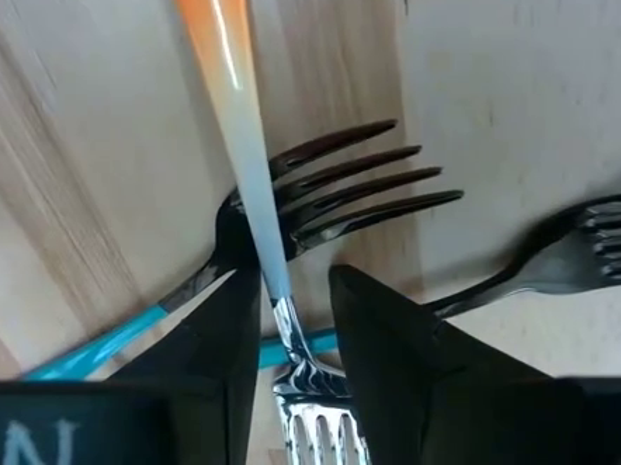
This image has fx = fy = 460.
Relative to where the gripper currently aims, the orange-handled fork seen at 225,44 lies 2 cm to the left and 5 cm up.
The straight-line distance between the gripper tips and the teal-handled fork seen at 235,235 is 2 cm.
